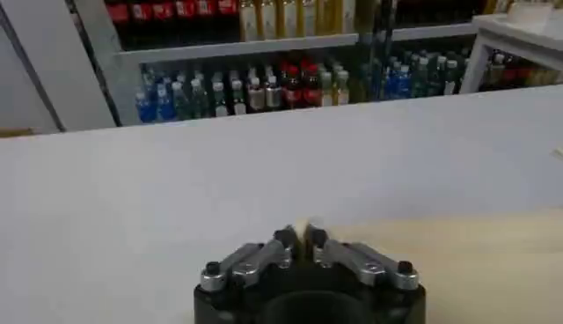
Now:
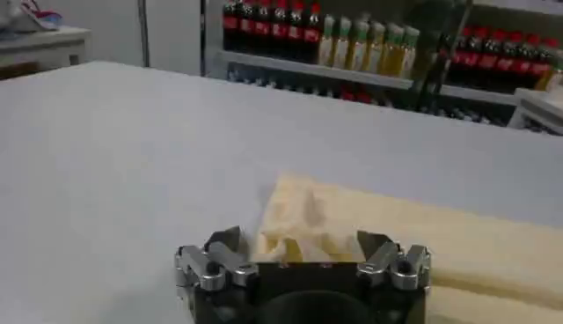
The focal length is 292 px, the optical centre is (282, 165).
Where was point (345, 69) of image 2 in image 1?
[278, 39]
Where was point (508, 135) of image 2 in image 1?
[527, 102]
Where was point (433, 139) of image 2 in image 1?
[450, 153]
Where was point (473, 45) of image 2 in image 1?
out of view
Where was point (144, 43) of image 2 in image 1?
[23, 59]
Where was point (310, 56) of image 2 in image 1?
[233, 32]
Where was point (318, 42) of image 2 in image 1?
[237, 13]
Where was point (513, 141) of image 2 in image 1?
[540, 113]
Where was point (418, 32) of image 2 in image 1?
out of view
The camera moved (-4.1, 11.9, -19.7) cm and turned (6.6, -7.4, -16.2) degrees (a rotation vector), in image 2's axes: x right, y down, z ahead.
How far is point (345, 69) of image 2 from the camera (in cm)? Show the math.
In image 1: (278, 39)
Lens distortion: small
With the camera's turn undone = (278, 39) rotated by (-6.6, 7.4, 16.2) degrees = (345, 84)
Shift in y = 84 − 69 = 15 px
Pixels from centre = 84 − 165 = -81 px
Depth = (focal length × move down − pixels from centre × move ahead) / shift = (292 × 11.9 − (-81) × (-19.7)) / 15 = (3474.8 − 1595.7) / 15 = 1879.1 / 15 = 125.3 cm
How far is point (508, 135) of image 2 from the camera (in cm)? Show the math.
In image 1: (527, 102)
Lens distortion: small
With the camera's turn undone = (527, 102) rotated by (-6.6, 7.4, 16.2) degrees = (602, 215)
Shift in x = 602 − 508 = 94 px
Pixels from centre = 602 − 282 = 320 px
Depth = (focal length × move right − pixels from centre × move ahead) / shift = (292 × (-4.1) − 320 × (-19.7)) / 94 = (-1197.2 − (-6304)) / 94 = 5106.8 / 94 = 54.3 cm
